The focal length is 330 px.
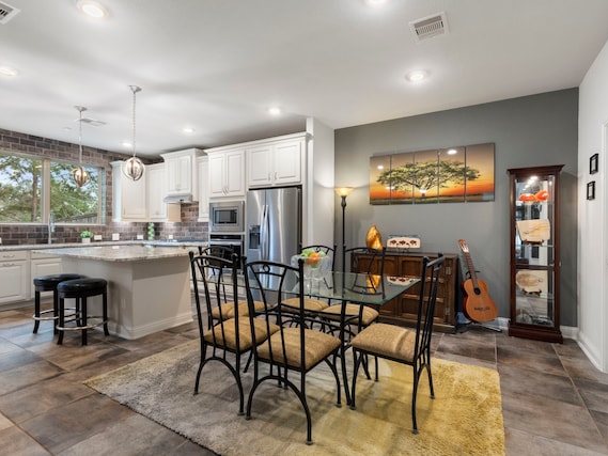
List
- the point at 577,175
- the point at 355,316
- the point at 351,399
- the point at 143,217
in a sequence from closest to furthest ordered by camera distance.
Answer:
the point at 351,399, the point at 355,316, the point at 577,175, the point at 143,217

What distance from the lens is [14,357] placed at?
295 centimetres

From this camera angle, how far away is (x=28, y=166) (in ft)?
17.6

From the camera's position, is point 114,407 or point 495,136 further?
point 495,136

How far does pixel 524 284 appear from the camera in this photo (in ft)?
11.6

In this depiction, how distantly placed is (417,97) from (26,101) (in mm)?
4581

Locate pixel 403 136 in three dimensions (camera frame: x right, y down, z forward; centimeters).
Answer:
(134, -124, 443)

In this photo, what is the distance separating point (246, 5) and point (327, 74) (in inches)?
45.7

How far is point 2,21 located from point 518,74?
4328 mm

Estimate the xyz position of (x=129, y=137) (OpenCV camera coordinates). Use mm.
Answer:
(-2870, -1497, 5457)

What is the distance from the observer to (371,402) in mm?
2196

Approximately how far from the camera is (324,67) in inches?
122

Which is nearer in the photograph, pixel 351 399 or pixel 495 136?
pixel 351 399

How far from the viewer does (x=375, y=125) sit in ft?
15.2

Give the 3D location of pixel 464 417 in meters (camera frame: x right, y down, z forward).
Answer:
(0.99, 1.17, 2.02)

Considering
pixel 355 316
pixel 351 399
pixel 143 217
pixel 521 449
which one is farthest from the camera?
pixel 143 217

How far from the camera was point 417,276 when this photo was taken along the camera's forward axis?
3.83 m

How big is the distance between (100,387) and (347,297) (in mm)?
1914

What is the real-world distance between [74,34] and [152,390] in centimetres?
274

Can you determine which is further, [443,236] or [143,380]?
[443,236]

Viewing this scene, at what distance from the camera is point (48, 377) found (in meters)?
2.56

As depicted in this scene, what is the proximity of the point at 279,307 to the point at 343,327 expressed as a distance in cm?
55

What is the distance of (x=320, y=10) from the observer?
225 cm
